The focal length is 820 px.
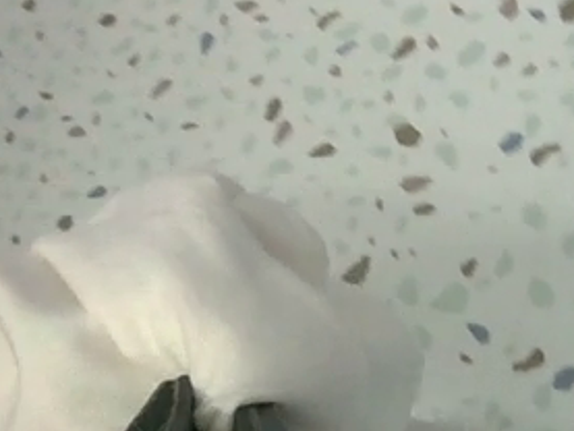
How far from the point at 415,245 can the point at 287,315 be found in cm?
40.1

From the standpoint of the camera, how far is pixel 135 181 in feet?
2.188

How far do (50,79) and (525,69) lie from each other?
42.9cm

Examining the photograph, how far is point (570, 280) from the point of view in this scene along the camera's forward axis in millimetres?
489

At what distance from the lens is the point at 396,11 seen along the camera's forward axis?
24.46 inches

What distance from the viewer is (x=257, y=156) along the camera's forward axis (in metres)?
0.623

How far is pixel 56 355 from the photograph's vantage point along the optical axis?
0.149 m

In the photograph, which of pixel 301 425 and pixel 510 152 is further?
pixel 510 152

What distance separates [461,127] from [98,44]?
359mm

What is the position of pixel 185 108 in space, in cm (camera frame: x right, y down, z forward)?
(-8.4, -8.6, 67.4)

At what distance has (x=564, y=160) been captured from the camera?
52.0 centimetres

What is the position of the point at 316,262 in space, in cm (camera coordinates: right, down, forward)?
(0.6, 1.0, 16.5)

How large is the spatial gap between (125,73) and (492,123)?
32.9 centimetres

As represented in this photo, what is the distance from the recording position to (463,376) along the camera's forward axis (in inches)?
19.35

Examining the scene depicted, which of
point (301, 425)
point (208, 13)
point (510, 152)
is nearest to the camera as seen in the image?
point (301, 425)

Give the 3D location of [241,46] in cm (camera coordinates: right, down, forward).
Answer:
(-3.8, -13.5, 67.5)

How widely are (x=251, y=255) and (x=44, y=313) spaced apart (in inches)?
1.64

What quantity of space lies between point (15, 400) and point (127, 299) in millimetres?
34

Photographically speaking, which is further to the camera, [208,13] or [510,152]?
[208,13]

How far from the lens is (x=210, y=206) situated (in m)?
0.159

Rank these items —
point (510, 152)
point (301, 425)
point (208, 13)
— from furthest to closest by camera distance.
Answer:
point (208, 13)
point (510, 152)
point (301, 425)

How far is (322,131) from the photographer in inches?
23.89
